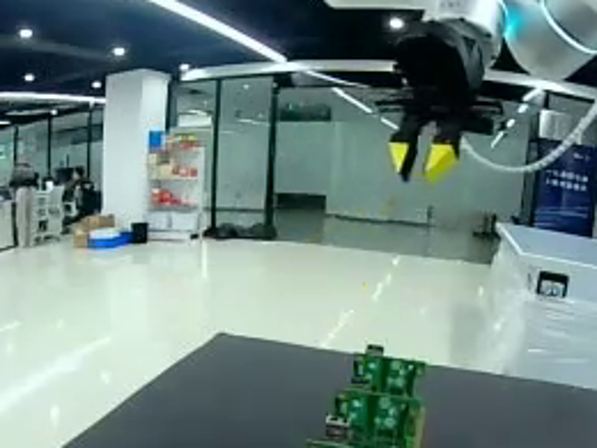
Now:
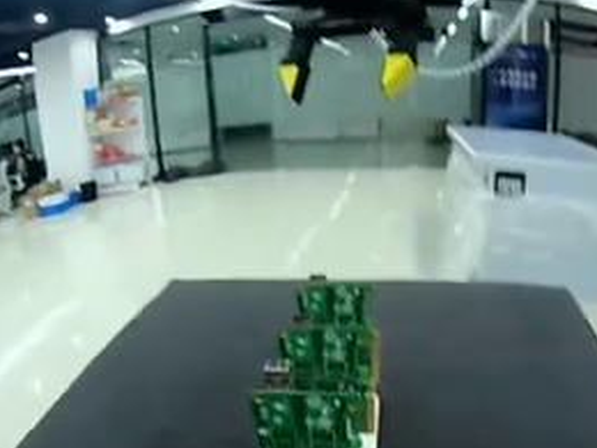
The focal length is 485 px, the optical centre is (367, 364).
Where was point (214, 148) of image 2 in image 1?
[268, 212]
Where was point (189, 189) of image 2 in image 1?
[237, 249]
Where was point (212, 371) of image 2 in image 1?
[252, 425]
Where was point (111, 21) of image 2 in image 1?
[185, 68]
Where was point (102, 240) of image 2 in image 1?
[145, 283]
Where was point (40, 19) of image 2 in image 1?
[117, 52]
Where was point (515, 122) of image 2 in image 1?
[562, 225]
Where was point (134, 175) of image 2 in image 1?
[186, 225]
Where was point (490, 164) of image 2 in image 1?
[535, 263]
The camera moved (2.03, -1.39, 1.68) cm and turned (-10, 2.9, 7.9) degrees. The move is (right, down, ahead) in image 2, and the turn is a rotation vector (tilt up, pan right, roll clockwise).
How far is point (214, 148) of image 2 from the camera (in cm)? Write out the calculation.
Same point in image 1: (268, 212)
Lens distortion: too large to triangulate
Depth ≈ 515.0 cm
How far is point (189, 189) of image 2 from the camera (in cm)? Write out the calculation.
Same point in image 1: (237, 249)
Lens distortion: too large to triangulate
Depth ≈ 502.0 cm
